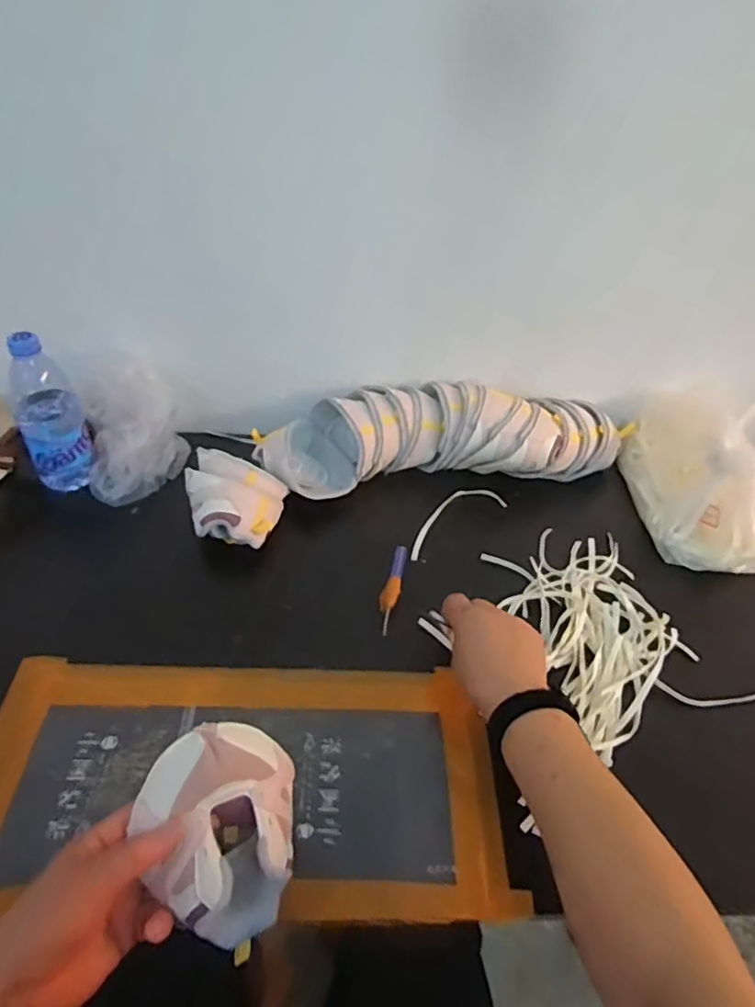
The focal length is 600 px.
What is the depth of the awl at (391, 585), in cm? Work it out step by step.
Opposite edges: (407, 550), (381, 628)
Physical size ≈ 8.9 cm
Size in the image = √((407 - 381)² + (628 - 550)²) = 82 px
Distance from the camera = focal length × physical size / size in the image = 600 × 8.9 / 82 = 65.1 cm
